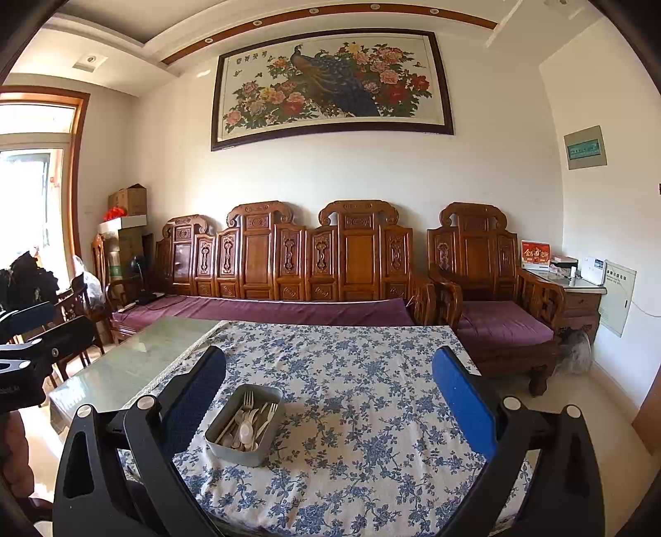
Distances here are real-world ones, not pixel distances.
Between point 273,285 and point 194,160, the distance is 1.3m.
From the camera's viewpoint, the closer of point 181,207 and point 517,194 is point 517,194.
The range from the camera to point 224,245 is 1.8m.
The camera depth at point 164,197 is 1.8m.
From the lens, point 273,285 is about 1.7m away.
